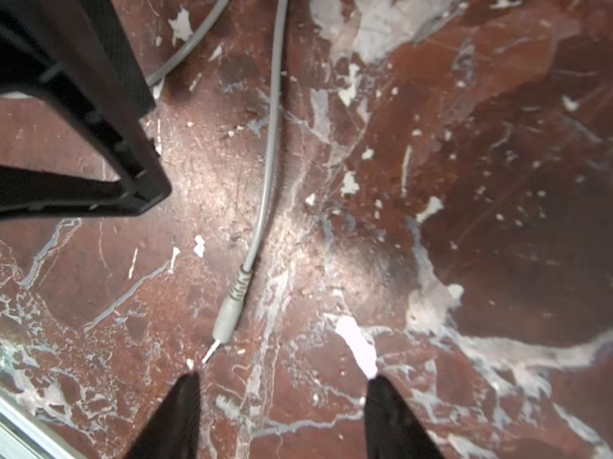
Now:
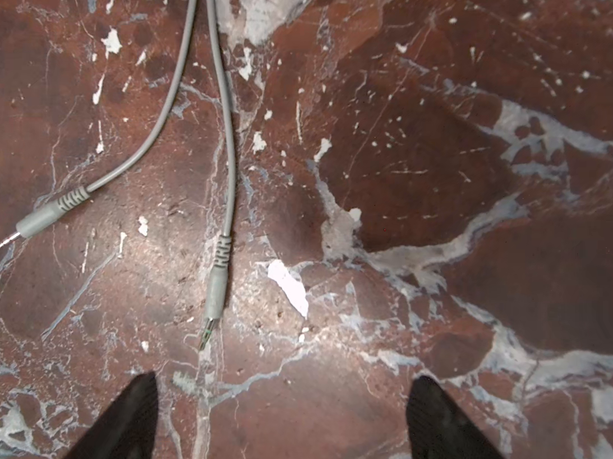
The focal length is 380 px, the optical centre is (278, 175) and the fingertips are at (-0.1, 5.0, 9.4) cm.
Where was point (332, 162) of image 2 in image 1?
[440, 227]
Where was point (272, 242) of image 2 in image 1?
[346, 297]
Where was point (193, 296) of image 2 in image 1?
[247, 330]
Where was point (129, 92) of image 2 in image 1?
[197, 93]
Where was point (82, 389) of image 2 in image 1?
[122, 385]
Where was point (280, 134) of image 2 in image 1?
[379, 180]
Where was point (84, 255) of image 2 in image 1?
[132, 261]
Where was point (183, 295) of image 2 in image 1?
[236, 326]
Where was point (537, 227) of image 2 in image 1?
out of view
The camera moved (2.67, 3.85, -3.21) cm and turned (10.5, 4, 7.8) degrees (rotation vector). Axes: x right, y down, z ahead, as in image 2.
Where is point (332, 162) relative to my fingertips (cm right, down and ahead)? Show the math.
In image 1: (440, 227)
Lens distortion: small
With the camera's turn undone = (440, 227) rotated by (-10.5, -4, -7.8) degrees = (425, 276)
Shift in y = 276 - 162 = 114 px
Pixels from centre = 276 - 175 = 101 px
Depth = (focal length * move down - pixels from centre * move ahead) / shift = (380 * 3.85 - 101 * (-3.21)) / 114 = (1463 - (-324.21)) / 114 = 1787.21 / 114 = 15.7 cm
Right of the camera = (x - centre x) * depth / focal length = (332 - 278) * 15.7 / 380 = 2.2 cm
Down from the camera = (y - centre y) * depth / focal length = (162 - 175) * 15.7 / 380 = -0.5 cm
From the fingertips = (right, down, depth) - fingertips = (2.2, -0.5, 15.7) - (-0.1, 5.0, 9.4) = (2.3, -5.5, 6.3) cm
Between the fingers? no
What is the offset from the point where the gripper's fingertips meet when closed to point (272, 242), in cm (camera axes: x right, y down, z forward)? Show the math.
In image 1: (346, 297)
Lens distortion: small
With the camera's turn undone = (346, 297) rotated by (-10.5, -4, -7.8) degrees = (345, 368)
Shift in y = 368 - 242 = 126 px
Pixels from centre = 368 - 175 = 193 px
Depth = (focal length * move down - pixels from centre * move ahead) / shift = (380 * 3.85 - 193 * (-3.21)) / 126 = (1463 - (-619.53)) / 126 = 2082.53 / 126 = 16.5 cm
Right of the camera ~ -0.3 cm
Down from the camera ~ 2.7 cm
From the fingertips = (right, down, depth) - fingertips = (-0.3, 2.7, 16.5) - (-0.1, 5.0, 9.4) = (-0.2, -2.3, 7.1) cm
Between the fingers? no
